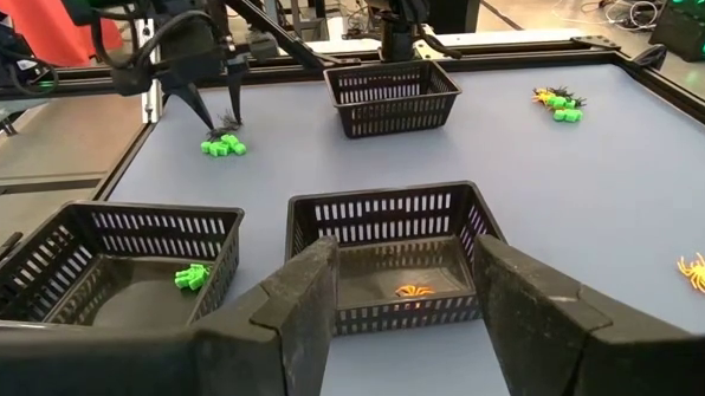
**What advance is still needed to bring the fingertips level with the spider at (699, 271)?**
6.7in.

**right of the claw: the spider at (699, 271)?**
Yep.

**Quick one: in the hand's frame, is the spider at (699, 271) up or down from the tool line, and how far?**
Down by 4.3in.

